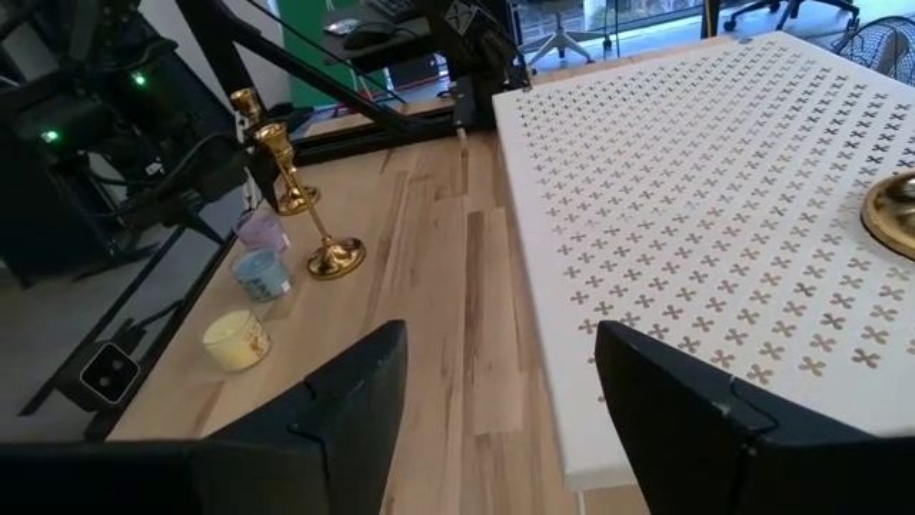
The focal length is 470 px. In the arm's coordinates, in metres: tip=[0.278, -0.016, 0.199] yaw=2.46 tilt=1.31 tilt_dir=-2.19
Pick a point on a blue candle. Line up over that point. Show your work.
Blue candle: at (263, 275)
Where the gripper would land: (542, 464)
Gap right in the picture ≈ -0.266 m
Gap up in the picture ≈ 0.303 m
Picture right, in the arm's axes = (cos(yaw), sin(yaw)) = (cos(2.46), sin(2.46)) = (-0.777, 0.630)
Picture up, in the arm's axes = (-sin(yaw), cos(yaw)) = (-0.630, -0.777)
Move = gap right × picture right + gap up × picture up = -0.266 × (-0.777, 0.630) + 0.303 × (-0.630, -0.777) = (0.016, -0.403) m
Goal = tip + move = (0.278, -0.016) + (0.016, -0.403) = (0.294, -0.419) m
Distance to move = √(0.016² + (-0.403)²) = 0.403 m
Lined up before moving (within 0.02 m)? 0.403 ≥ 0.02, so no
